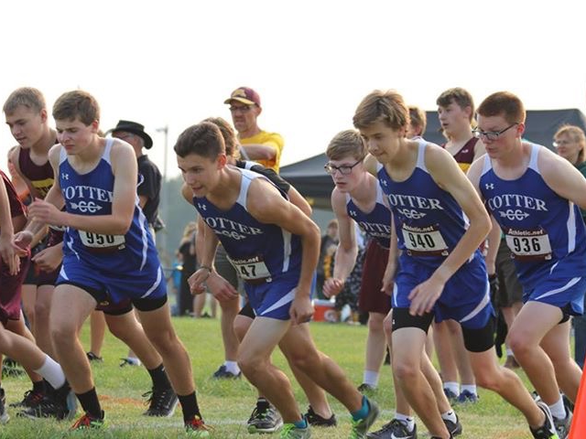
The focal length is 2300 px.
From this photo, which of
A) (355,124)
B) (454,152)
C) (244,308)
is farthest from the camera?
(454,152)

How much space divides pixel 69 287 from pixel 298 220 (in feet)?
4.82

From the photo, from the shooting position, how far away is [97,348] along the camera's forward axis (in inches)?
889

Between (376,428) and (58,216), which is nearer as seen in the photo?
(58,216)

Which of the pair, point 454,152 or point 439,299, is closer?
point 439,299

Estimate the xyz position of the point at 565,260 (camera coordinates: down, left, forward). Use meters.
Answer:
(0.22, -1.50, 12.64)

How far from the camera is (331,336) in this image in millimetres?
35314

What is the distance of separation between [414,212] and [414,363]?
38.3 inches

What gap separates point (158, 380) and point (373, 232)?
171 cm

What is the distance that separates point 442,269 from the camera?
37.4 feet

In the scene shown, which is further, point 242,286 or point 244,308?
point 242,286

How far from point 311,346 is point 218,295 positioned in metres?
0.66

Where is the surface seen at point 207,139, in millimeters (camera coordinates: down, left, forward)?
(-418, 447, 11991)

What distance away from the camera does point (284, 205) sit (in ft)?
40.1

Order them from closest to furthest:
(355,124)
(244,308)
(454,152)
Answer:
(355,124) < (244,308) < (454,152)

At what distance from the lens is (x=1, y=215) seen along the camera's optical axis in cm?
1411

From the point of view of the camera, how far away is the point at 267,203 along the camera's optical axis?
1215cm

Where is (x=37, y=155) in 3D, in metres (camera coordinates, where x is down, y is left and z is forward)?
(-0.44, 1.73, 15.62)

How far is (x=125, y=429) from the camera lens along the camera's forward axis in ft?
39.5

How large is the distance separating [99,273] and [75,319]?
569 millimetres

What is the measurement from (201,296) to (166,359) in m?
34.6

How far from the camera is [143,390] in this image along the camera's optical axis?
17919 millimetres

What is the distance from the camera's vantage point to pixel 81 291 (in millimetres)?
12943
